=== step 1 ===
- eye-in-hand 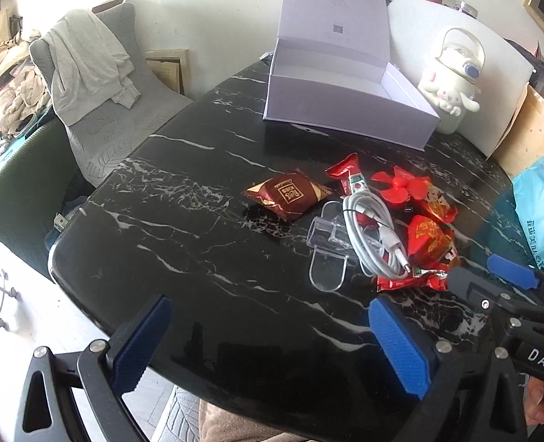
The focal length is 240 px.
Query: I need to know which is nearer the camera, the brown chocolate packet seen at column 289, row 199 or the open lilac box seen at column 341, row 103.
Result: brown chocolate packet
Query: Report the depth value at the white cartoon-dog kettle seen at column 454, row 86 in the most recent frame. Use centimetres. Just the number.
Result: 23.4
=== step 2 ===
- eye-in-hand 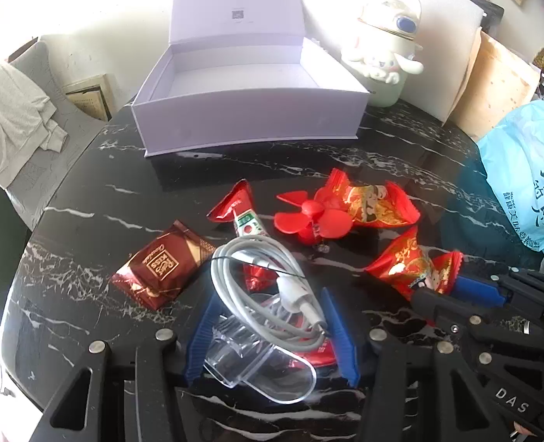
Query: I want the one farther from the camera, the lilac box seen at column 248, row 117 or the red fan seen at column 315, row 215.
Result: lilac box
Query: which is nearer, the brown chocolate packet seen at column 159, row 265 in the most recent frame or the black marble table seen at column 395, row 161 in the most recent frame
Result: brown chocolate packet
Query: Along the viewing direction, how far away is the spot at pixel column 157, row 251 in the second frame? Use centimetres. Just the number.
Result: 14.4
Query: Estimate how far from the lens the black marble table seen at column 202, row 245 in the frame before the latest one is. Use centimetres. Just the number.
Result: 17.2
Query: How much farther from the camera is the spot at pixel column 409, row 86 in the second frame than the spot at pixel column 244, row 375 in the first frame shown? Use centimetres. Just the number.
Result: 17.1
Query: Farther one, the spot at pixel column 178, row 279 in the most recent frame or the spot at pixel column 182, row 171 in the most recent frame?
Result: spot at pixel column 182, row 171 in the most recent frame
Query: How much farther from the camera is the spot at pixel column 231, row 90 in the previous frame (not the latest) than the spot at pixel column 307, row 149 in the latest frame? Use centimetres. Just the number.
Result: 8.7
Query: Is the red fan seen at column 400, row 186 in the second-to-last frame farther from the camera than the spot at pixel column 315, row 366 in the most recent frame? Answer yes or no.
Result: Yes.
